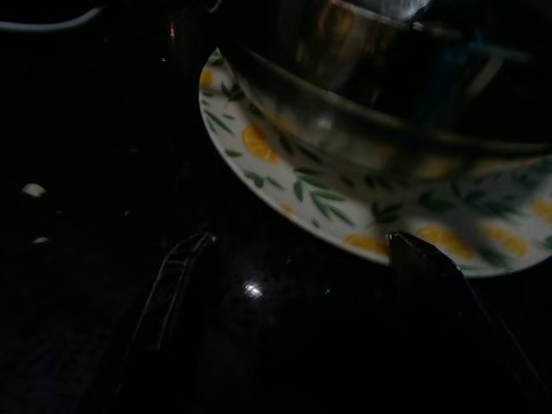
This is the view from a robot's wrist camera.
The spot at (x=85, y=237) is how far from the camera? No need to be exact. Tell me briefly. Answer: About 12 cm from the camera.
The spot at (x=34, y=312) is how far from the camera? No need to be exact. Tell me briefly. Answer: About 11 cm from the camera.
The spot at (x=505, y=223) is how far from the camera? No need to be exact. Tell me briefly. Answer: About 14 cm from the camera.
